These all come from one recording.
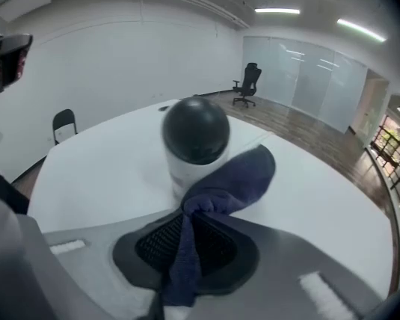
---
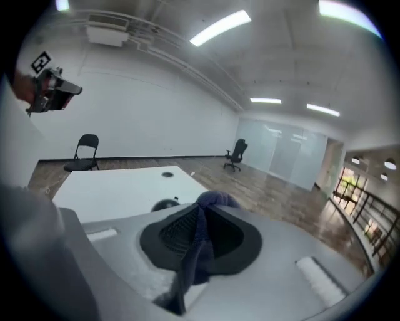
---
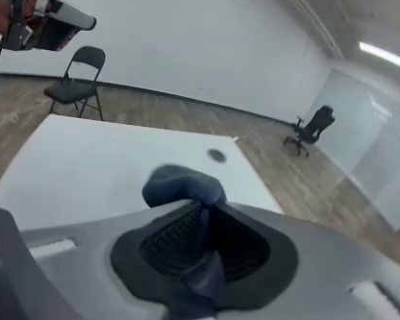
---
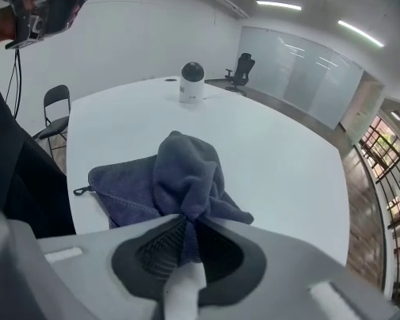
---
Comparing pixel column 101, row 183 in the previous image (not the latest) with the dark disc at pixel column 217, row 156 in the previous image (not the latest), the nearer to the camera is pixel column 101, row 183 in the previous image (not the latest).
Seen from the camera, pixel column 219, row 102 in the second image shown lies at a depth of 346 cm.
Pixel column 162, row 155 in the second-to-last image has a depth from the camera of 36 cm.
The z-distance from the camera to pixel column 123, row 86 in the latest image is 43 cm.
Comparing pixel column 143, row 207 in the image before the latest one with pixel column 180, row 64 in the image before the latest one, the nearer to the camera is pixel column 143, row 207 in the image before the latest one.
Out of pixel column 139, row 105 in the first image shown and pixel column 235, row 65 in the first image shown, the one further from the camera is pixel column 235, row 65 in the first image shown.
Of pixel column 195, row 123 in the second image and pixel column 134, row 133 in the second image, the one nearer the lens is pixel column 134, row 133 in the second image.
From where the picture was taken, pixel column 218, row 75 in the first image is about 318 cm away.
